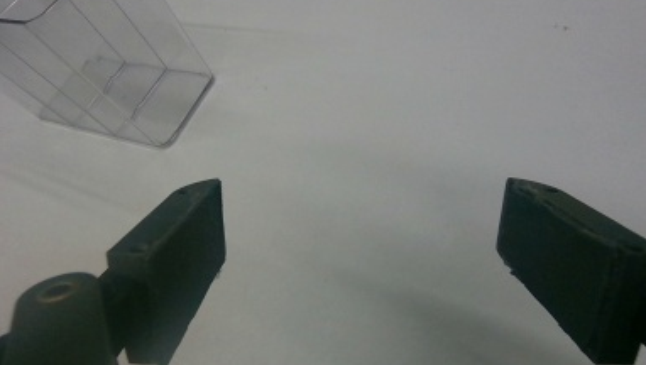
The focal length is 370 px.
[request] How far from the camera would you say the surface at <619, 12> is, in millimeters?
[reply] ~177 millimeters
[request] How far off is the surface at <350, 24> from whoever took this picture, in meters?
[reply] ~0.226 meters
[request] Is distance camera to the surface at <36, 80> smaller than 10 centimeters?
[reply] no
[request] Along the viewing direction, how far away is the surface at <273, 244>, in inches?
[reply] ~6.5 inches
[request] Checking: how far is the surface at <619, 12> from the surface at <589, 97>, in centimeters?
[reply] ~5.7 centimeters
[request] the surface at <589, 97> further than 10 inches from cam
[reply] no
